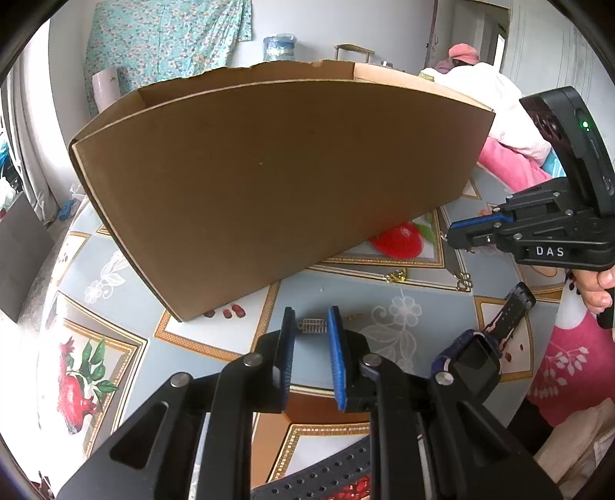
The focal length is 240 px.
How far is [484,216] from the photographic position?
0.143 metres

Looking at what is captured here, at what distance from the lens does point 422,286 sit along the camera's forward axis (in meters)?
0.148

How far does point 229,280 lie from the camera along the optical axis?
12.0 centimetres

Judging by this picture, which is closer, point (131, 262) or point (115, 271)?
point (131, 262)

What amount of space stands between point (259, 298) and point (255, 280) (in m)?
0.013

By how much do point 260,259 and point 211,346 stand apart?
0.057 m

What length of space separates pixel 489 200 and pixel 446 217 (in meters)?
0.101

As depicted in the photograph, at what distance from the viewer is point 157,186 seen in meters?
0.064

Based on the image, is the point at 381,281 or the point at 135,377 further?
the point at 381,281

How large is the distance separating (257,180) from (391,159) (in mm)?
76

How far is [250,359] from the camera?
0.256 feet

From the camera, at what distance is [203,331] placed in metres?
0.123

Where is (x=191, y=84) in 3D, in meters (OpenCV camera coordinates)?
(-0.125, -0.189, 0.179)

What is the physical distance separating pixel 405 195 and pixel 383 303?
77 mm

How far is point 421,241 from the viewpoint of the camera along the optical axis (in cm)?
17.5

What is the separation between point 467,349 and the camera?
0.103 meters

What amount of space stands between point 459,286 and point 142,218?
19.2cm

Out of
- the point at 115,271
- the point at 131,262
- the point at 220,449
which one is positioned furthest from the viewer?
the point at 115,271

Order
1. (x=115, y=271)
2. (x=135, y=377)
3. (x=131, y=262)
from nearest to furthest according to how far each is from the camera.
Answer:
(x=131, y=262) < (x=135, y=377) < (x=115, y=271)

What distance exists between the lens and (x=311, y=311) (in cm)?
13.5

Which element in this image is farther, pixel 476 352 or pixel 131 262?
pixel 476 352

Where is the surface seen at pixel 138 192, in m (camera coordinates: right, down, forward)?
(-0.056, -0.022, 0.061)

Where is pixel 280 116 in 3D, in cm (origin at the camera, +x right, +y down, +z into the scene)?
(-0.9, -4.8, 6.9)
